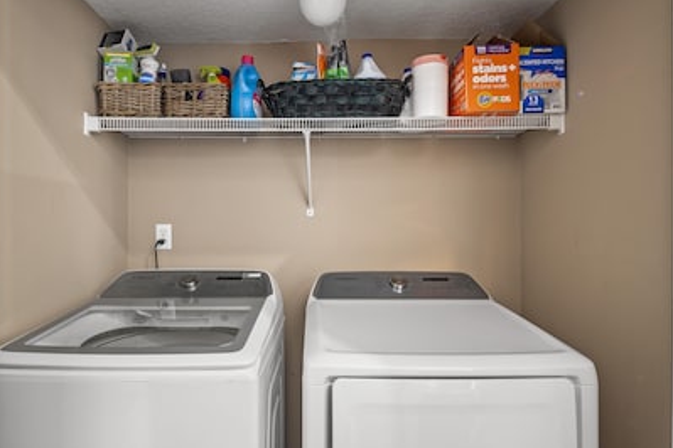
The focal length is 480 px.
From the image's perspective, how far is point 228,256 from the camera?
2.50 meters

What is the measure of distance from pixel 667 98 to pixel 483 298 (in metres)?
1.04

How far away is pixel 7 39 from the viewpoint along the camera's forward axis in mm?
1502

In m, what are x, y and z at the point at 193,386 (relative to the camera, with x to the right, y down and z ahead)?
(-0.37, 0.42, 1.21)

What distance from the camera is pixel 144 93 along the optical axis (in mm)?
2062

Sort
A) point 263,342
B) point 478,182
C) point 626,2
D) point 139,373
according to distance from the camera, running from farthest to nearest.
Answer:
1. point 478,182
2. point 626,2
3. point 263,342
4. point 139,373

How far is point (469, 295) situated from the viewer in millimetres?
2230

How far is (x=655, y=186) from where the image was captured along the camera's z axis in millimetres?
1583

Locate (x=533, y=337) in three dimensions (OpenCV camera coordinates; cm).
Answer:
(62, 36, 156)

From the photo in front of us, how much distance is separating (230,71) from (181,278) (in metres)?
1.09

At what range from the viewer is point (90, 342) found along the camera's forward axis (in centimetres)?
162

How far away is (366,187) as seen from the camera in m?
2.53

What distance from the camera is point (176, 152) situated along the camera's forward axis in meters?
2.49

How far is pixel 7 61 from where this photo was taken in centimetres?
150

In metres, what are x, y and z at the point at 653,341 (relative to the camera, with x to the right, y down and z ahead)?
(1.00, 0.38, 1.59)

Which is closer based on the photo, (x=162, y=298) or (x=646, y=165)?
(x=646, y=165)

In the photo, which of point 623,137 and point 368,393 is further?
point 623,137

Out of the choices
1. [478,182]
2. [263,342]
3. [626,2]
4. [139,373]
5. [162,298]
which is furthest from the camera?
[478,182]

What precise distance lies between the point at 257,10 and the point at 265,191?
33.5 inches

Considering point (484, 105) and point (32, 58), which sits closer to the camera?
point (32, 58)

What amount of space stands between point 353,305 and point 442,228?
0.75 metres

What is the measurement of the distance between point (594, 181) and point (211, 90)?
1.60m

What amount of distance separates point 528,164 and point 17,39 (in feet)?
7.27
